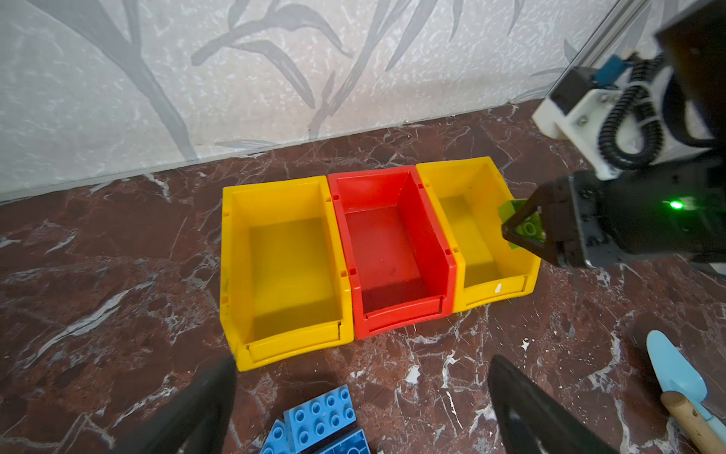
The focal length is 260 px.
Operator: Is the yellow bin @ [286, 306] small enough across to fit a 20 cm opening? True or false?
Robot: True.
Operator: Would the red bin @ [399, 259] make it through a 20 cm-wide passage? True or false?
Robot: True.
Operator: I'm wondering how far the blue lego @ [326, 413] is from the yellow bin @ [286, 306]. [centimeters] Tell me briefly.
Robot: approx 11.8 cm
